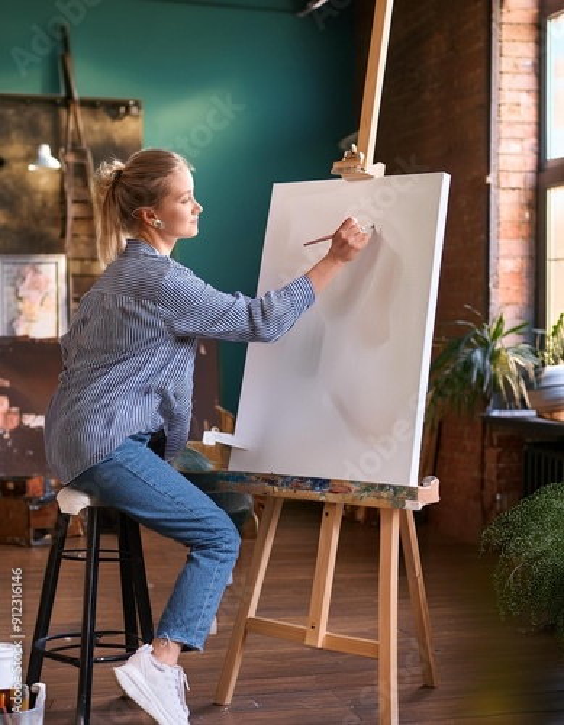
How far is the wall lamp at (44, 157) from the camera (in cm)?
690.4
